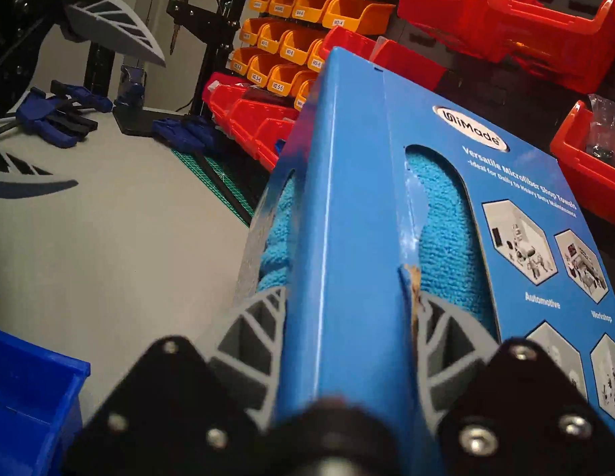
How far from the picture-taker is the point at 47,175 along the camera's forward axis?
139 mm

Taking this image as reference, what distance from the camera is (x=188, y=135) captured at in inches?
26.25

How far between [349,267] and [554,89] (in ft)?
1.348

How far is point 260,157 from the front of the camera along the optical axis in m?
0.502

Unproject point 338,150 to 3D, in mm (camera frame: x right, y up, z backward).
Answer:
(11, 32, -118)

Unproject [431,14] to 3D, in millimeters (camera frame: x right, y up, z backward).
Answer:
(128, 235, -296)

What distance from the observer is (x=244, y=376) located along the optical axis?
0.074m

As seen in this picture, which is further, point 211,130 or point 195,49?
point 195,49

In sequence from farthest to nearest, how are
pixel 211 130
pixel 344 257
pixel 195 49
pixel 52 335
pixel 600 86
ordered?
pixel 195 49 → pixel 211 130 → pixel 600 86 → pixel 52 335 → pixel 344 257

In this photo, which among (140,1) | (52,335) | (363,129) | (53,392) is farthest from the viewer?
(140,1)

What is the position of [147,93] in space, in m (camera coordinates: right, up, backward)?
(-1.087, 0.947, -2.084)

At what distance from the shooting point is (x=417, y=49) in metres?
0.465

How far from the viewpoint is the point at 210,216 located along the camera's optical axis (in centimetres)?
50.5

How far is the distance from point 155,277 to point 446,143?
333 millimetres

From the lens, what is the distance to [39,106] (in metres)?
0.518

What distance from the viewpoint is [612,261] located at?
303 millimetres

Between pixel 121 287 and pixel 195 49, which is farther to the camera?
pixel 195 49

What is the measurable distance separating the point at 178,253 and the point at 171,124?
0.392 m

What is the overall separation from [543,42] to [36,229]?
546 millimetres

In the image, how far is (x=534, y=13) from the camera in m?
0.209

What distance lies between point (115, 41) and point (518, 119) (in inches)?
16.94

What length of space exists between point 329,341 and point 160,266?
1.138 feet

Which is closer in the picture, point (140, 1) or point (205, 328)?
point (205, 328)
